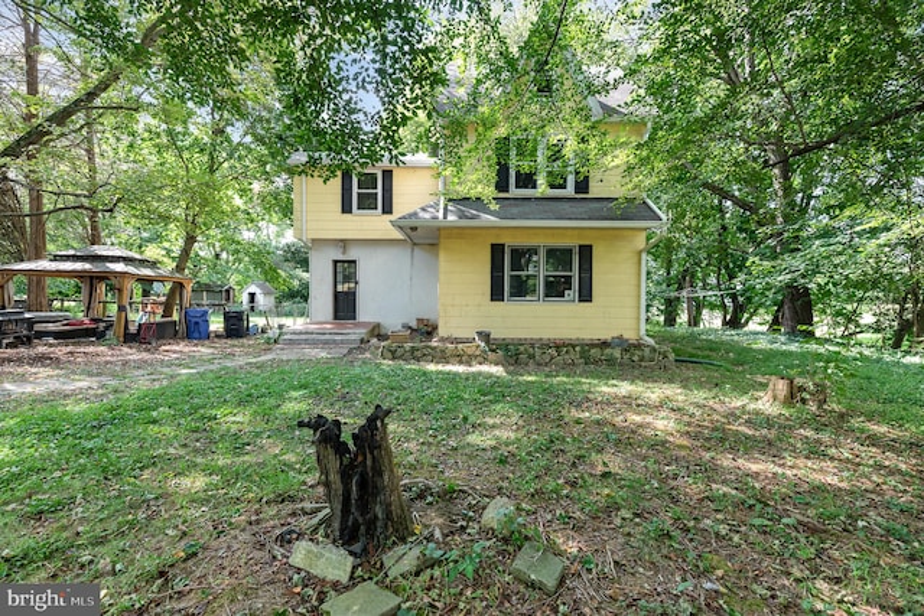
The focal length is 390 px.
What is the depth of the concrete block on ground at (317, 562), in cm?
206.2
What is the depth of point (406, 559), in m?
2.06
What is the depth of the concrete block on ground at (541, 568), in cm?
202.9
